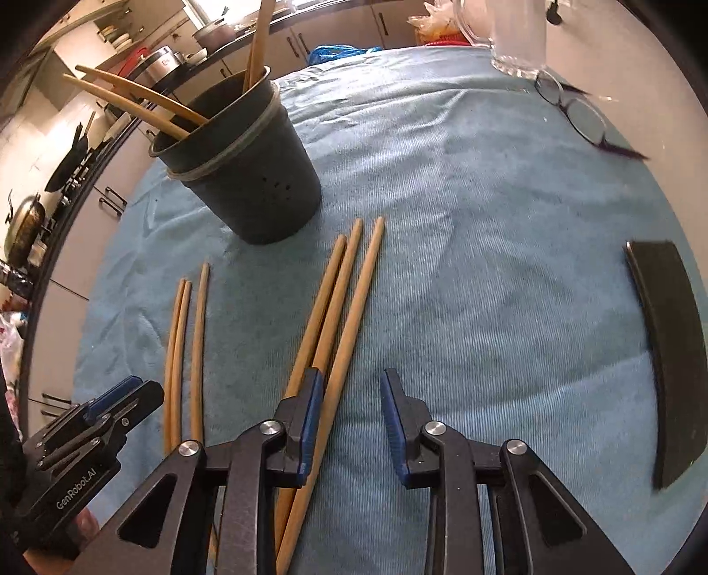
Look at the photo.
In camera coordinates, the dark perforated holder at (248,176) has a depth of 0.125 m.
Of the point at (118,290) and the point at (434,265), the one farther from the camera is the point at (118,290).
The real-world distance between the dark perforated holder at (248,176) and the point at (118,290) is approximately 0.246 m.
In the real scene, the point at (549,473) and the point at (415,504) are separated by 0.072 m, point to point.
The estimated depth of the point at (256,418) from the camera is 0.136 m.
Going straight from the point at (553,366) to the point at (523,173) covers 0.132 m.
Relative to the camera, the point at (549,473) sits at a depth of 0.050 m.
